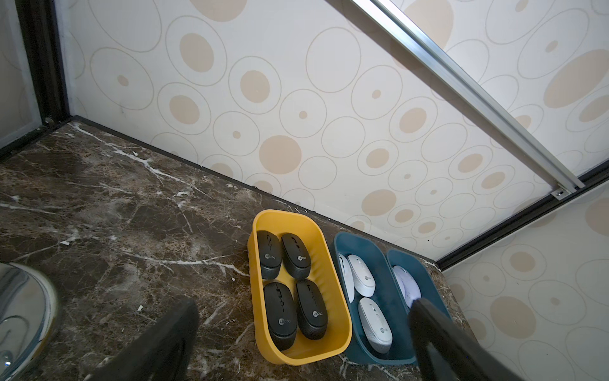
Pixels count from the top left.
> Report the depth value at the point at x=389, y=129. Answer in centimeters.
roughly 49.7 cm
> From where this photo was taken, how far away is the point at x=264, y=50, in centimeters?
roughly 39.0 cm
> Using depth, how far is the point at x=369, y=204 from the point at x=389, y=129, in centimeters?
roughly 23.3 cm
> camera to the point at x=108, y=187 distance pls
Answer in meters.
roughly 0.363 m
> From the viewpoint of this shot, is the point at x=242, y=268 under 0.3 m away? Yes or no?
no
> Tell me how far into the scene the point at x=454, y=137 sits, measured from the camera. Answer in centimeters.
roughly 51.4 cm
